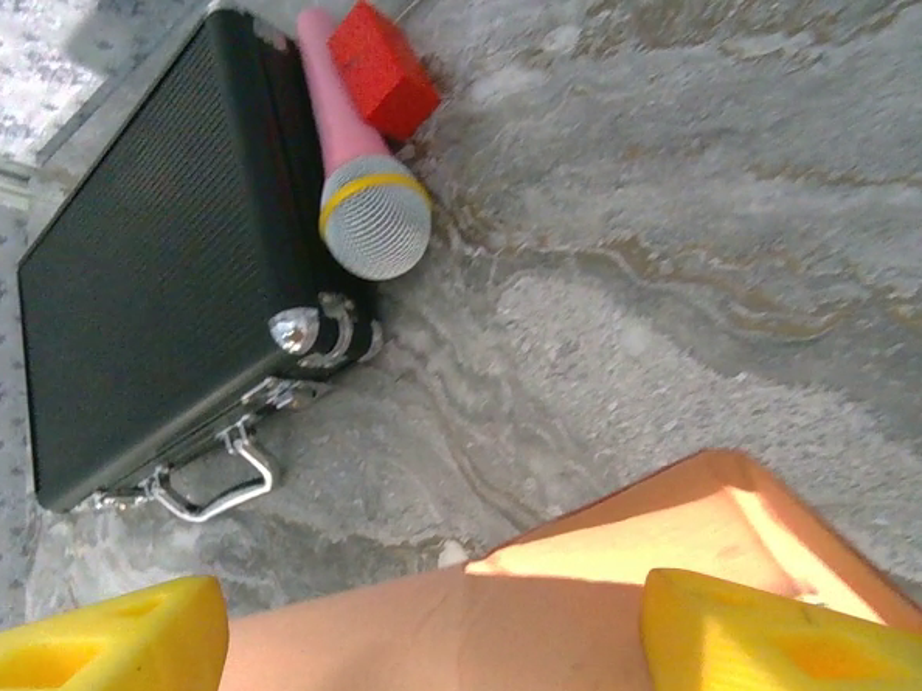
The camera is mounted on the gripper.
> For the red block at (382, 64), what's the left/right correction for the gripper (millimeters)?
21 mm to the left
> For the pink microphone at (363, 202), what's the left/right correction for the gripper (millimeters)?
28 mm to the left
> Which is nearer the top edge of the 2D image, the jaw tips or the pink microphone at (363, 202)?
The pink microphone at (363, 202)
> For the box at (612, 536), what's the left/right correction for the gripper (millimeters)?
30 mm to the right
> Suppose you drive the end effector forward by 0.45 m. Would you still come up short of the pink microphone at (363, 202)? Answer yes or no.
No
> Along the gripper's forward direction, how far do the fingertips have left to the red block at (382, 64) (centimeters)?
Approximately 25.1 cm
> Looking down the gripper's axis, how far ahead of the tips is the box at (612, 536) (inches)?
Approximately 0.4 in
